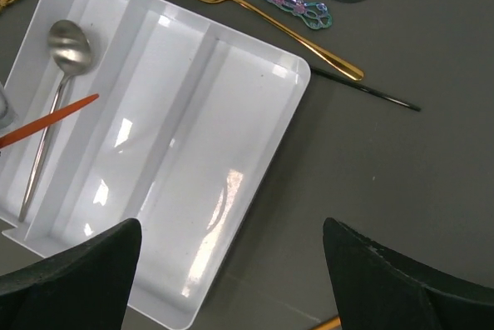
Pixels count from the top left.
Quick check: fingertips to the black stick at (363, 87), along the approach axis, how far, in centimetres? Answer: 18.1 cm
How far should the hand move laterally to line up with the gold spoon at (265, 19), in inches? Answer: 1.2 in to the right
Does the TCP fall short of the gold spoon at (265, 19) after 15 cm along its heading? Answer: yes
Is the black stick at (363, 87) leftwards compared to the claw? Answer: no
